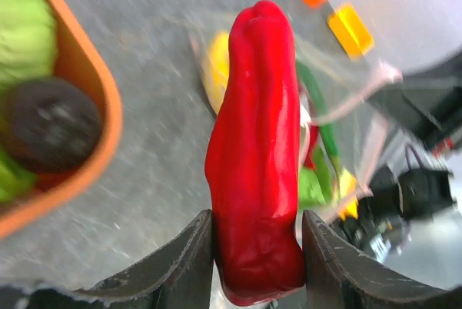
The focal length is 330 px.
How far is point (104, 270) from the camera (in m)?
0.36
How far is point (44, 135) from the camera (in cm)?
20.2
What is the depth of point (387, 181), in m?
0.67
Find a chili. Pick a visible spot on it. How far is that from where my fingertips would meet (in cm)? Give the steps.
Where the fingertips would meet: at (258, 214), depth: about 14.9 cm
Chili: at (258, 141), depth: about 13.8 cm
Forward = object depth - fingertip depth = 13.8 - 14.9 = -1.1 cm
Right of the fingertips: about 0.0 cm
Down from the fingertips: about -3.1 cm
Total distance = sqrt(forward^2 + right^2 + down^2) = sqrt((-1.1)^2 + 0.0^2 + (-3.1)^2) = 3.3 cm
